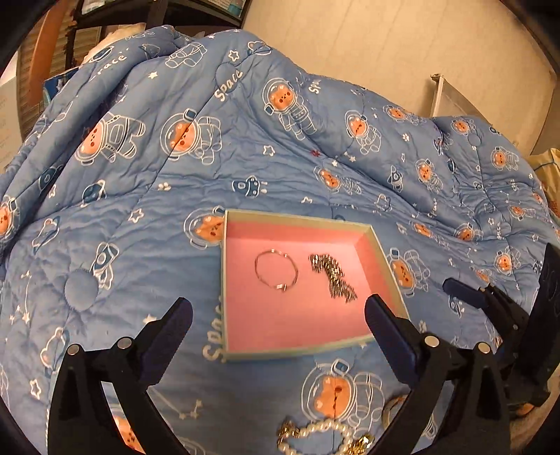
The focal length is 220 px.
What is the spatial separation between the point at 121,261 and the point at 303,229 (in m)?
0.223

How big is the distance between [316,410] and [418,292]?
0.812 ft

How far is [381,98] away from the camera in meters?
0.510

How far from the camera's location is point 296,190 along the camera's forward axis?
1.226 ft

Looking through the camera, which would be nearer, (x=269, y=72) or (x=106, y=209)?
(x=106, y=209)

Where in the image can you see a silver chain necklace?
(333,276)

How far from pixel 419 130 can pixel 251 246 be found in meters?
0.574

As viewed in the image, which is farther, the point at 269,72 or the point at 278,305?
the point at 269,72

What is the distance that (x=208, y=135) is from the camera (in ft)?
0.990

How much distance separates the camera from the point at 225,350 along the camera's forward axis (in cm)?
13.9

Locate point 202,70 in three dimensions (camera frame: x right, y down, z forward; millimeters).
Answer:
(-118, -254, 242)

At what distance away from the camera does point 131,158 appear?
0.238m

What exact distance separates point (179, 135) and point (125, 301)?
24.3 cm

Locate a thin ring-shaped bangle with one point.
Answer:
(276, 270)

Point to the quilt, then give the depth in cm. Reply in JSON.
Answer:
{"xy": [174, 245], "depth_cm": 22.9}

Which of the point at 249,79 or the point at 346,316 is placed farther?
the point at 249,79

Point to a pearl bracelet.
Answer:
(322,432)

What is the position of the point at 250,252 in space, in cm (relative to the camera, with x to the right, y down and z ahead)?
(-3.4, 2.0, 25.7)

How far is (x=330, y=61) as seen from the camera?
880 millimetres

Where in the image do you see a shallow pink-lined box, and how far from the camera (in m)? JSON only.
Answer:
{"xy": [298, 352], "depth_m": 0.160}

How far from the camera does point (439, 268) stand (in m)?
0.326

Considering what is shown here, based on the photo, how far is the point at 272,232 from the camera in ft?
0.872
